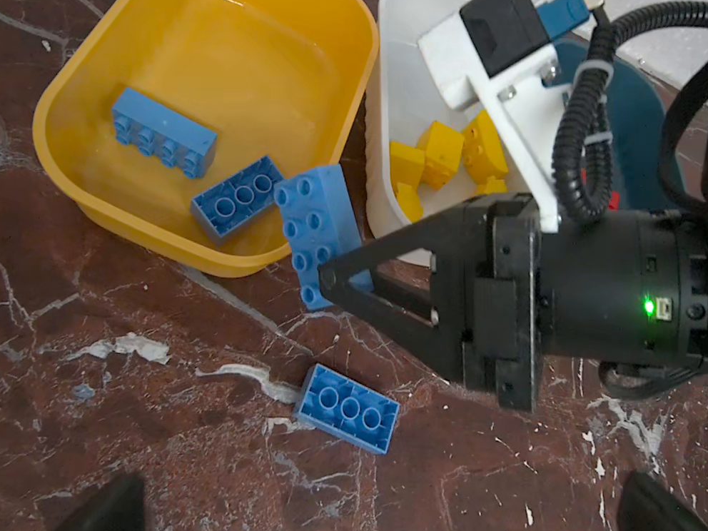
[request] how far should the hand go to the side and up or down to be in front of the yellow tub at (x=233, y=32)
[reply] 118 mm to the left, 45 mm up
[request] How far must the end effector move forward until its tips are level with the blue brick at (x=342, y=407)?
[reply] 171 mm
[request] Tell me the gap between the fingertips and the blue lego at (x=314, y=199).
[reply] 156 mm
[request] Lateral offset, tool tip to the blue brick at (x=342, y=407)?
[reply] 22 mm to the left
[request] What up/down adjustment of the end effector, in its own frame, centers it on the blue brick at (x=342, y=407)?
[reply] 151 mm down
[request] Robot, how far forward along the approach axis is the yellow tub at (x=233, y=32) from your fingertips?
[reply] 371 mm
